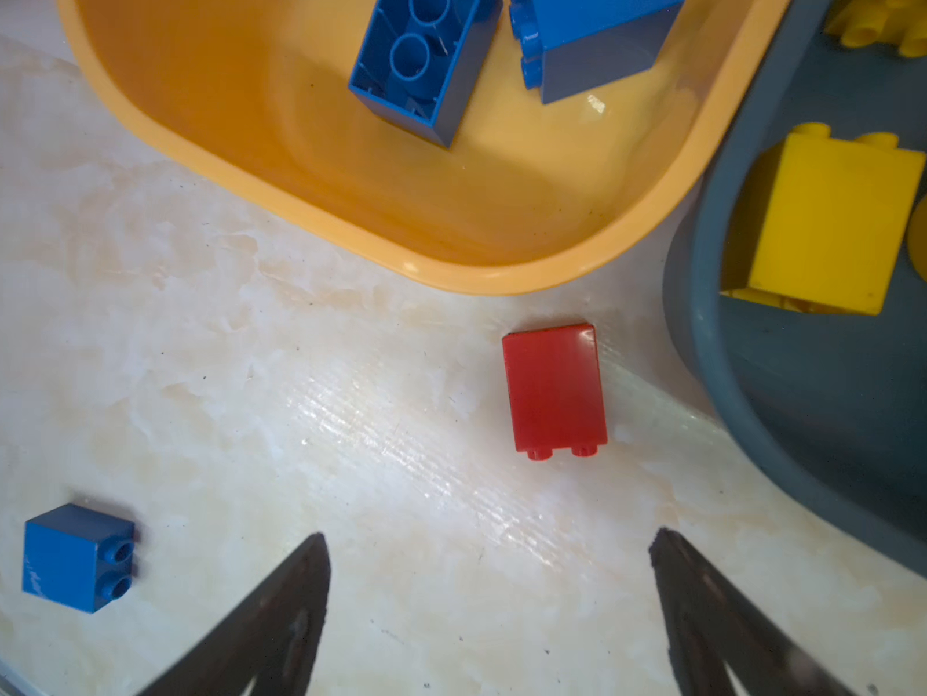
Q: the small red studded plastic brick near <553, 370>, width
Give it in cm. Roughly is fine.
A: 3 cm.
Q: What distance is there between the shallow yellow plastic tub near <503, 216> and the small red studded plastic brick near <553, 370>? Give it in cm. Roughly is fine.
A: 6 cm.
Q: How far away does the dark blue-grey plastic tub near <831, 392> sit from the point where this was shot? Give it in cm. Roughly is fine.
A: 13 cm.
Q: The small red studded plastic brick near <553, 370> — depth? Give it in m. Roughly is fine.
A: 0.13 m.
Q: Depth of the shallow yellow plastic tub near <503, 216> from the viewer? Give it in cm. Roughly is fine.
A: 14 cm.
